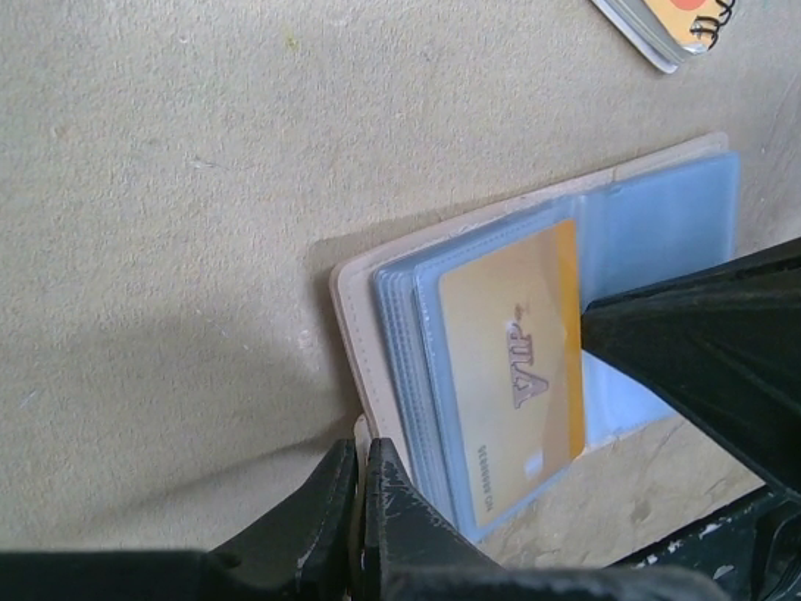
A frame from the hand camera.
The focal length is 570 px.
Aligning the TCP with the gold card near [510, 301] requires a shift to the right.
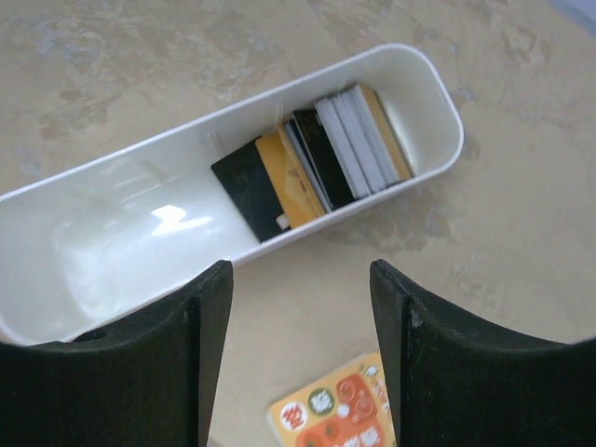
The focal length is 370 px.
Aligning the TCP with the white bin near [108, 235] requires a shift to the left.
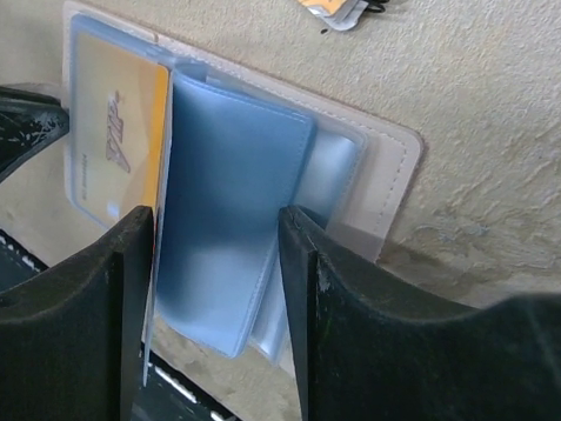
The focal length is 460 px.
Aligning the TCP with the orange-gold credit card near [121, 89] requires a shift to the left.
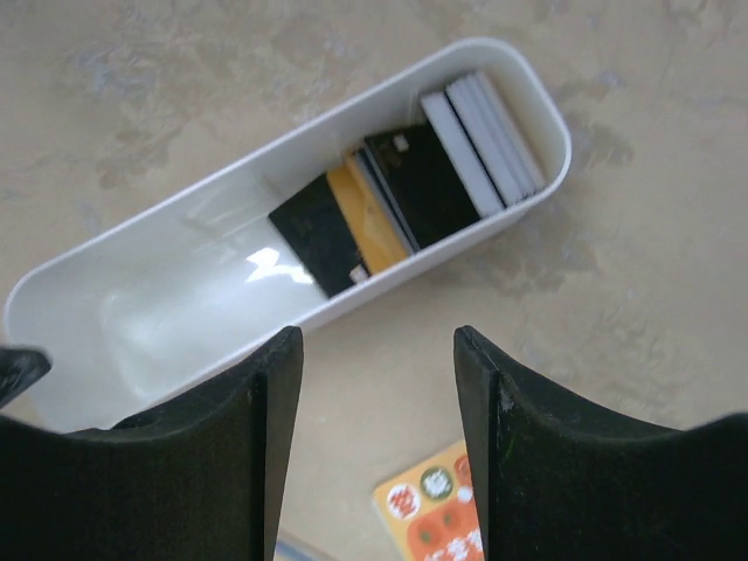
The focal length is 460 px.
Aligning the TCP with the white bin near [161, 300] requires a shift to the left.
